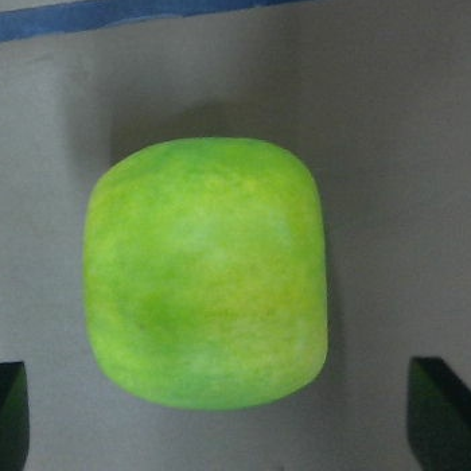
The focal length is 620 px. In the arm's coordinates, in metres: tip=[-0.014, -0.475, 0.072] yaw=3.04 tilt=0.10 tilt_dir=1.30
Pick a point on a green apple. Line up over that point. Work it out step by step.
Green apple: at (205, 272)
Where the gripper would land: (213, 372)
Offset right in the picture ≈ -0.002 m
Offset up in the picture ≈ 0.027 m
Picture right, in the arm's axes = (cos(yaw), sin(yaw)) = (cos(3.04), sin(3.04)) = (-0.995, 0.101)
Picture up, in the arm's axes = (-sin(yaw), cos(yaw)) = (-0.101, -0.995)
Move = offset right × picture right + offset up × picture up = -0.002 × (-0.995, 0.101) + 0.027 × (-0.101, -0.995) = (-0.001, -0.027) m
Target = tip + move = (-0.014, -0.475) + (-0.001, -0.027) = (-0.015, -0.502) m
Distance to move = √((-0.001)² + (-0.027)²) = 0.027 m
Lined up before the move (within 0.02 m)? 0.027 ≥ 0.02, so no
